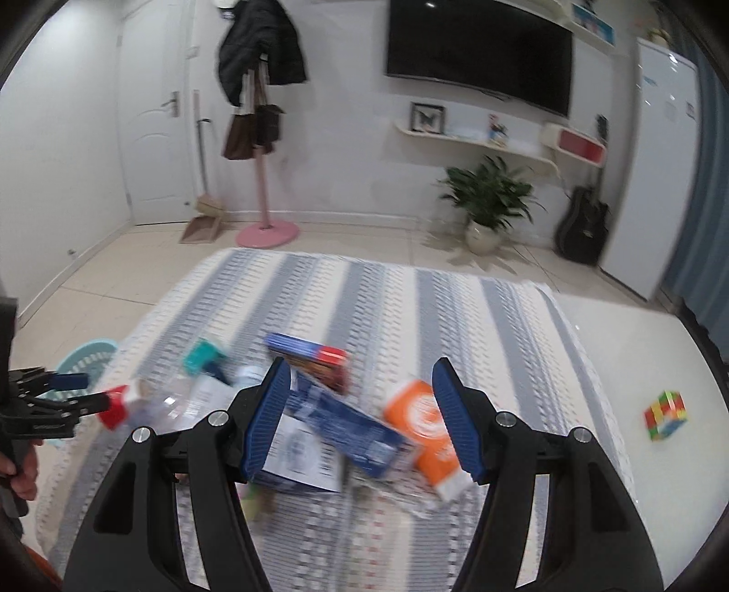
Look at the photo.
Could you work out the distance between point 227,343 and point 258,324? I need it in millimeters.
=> 54
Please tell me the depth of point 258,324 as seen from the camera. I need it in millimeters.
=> 382
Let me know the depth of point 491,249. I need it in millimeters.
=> 1410
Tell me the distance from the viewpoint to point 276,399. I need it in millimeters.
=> 95
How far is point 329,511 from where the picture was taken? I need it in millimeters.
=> 192
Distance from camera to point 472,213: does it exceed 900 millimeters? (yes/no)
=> yes
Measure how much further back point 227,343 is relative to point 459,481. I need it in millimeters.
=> 165
